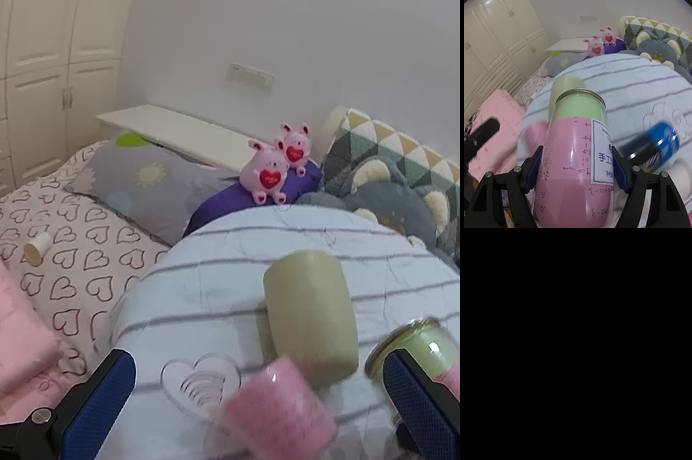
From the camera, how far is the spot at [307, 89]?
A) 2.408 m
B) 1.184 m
B
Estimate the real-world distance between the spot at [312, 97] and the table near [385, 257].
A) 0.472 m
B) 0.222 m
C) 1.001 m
C
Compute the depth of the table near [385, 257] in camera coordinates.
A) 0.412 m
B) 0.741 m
A
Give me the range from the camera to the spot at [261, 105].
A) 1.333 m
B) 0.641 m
A
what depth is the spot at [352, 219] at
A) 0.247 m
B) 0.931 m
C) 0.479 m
C
